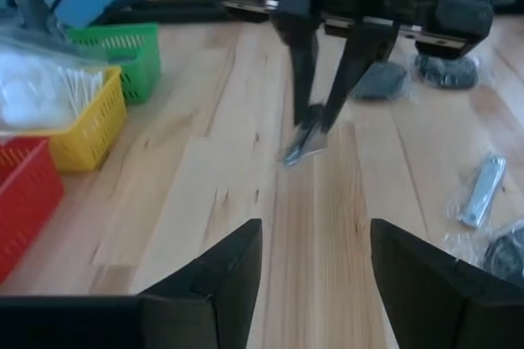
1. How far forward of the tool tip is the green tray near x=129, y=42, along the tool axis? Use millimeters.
~357 mm
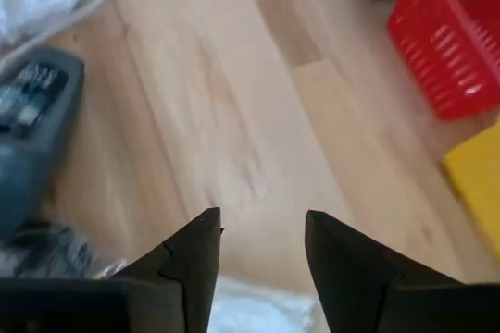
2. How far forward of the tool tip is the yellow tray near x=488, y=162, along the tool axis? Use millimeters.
~70 mm
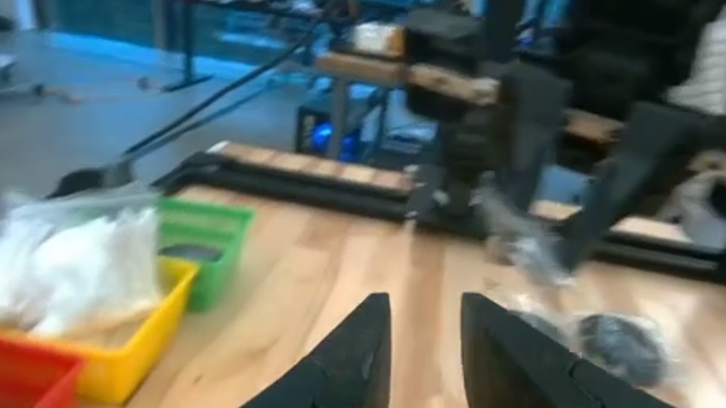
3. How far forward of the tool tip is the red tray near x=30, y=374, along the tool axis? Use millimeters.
~163 mm
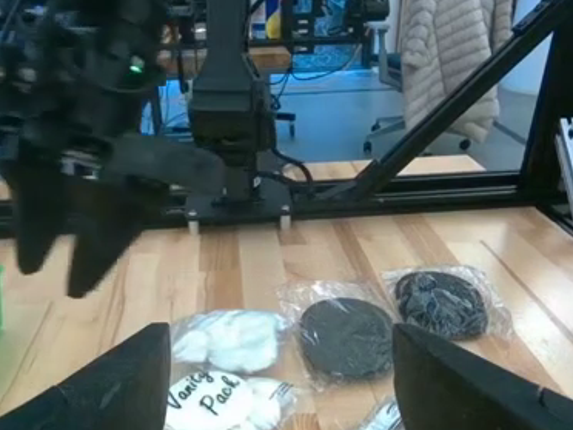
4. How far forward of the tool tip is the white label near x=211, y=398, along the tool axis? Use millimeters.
~181 mm
